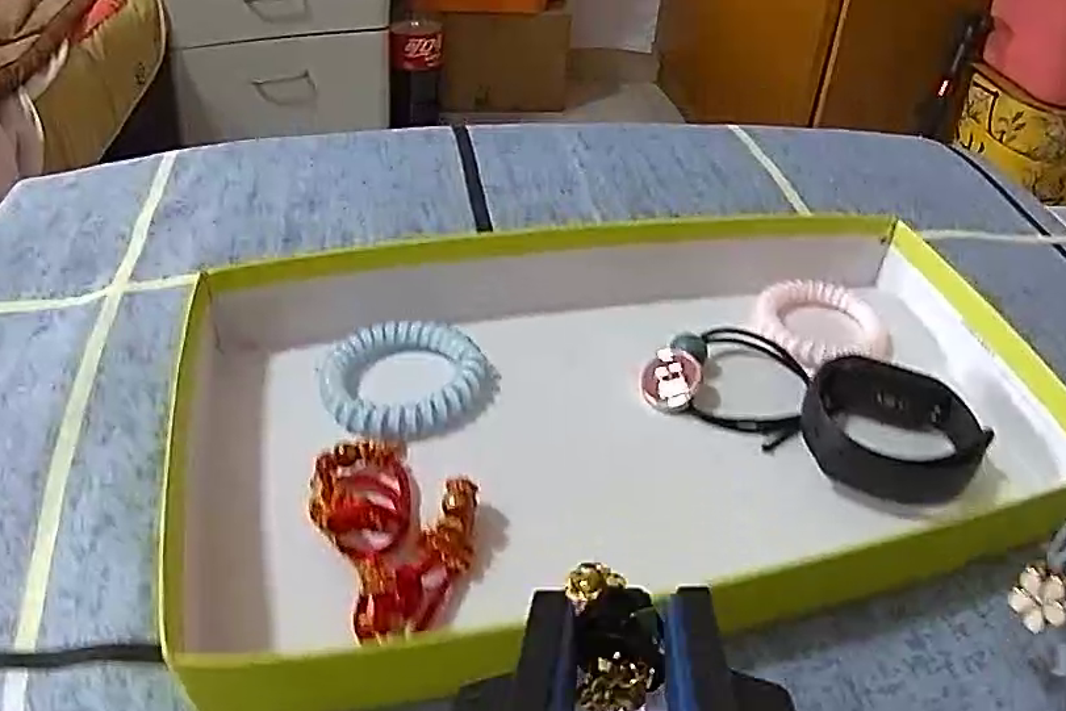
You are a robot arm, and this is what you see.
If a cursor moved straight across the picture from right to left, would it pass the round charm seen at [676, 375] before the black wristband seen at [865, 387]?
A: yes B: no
B
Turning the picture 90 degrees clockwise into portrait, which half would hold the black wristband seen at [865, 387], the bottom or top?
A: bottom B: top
A
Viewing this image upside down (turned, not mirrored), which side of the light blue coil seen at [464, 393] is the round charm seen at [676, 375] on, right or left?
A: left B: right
A
